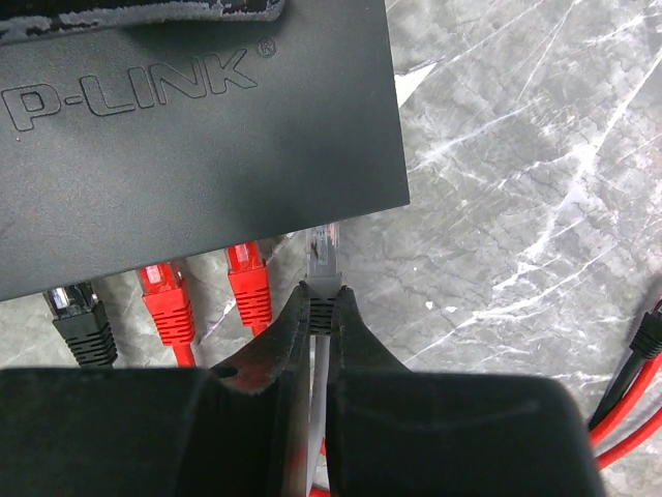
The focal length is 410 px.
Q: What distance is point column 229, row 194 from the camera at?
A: About 12.1 cm
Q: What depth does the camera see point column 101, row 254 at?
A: About 11.9 cm
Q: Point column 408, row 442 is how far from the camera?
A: About 3.1 cm
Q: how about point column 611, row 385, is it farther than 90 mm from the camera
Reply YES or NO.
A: YES
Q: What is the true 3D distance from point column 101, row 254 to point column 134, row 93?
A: About 4.7 cm
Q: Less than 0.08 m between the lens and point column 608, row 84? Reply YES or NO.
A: NO
